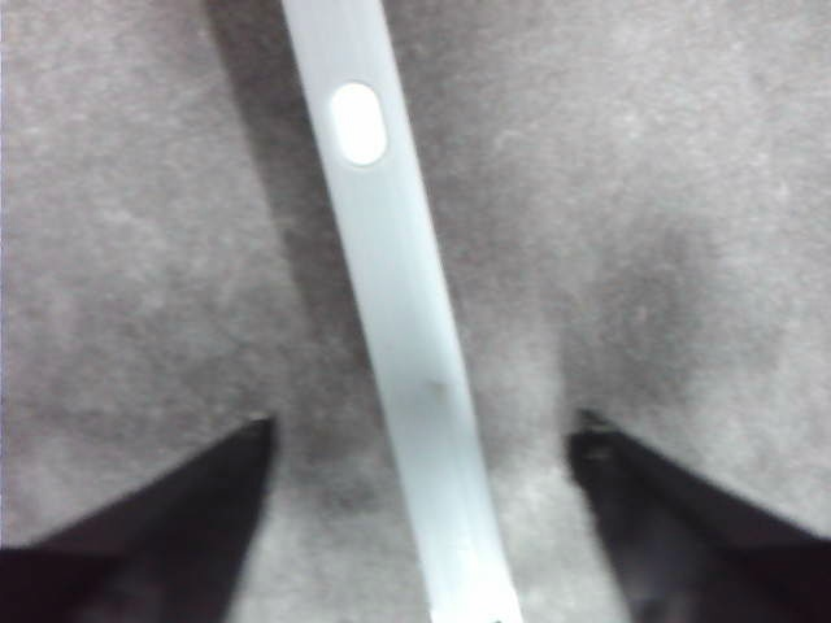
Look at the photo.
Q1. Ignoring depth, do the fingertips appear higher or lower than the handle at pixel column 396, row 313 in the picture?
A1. Lower.

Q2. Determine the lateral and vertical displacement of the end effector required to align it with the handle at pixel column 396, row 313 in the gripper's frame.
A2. Left: 0.007 metres; up: 0.028 metres.

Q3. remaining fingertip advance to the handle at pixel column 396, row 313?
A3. ~0.010 metres.

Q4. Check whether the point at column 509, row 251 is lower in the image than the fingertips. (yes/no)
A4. No.

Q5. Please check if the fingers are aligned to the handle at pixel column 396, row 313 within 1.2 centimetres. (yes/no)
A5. No.

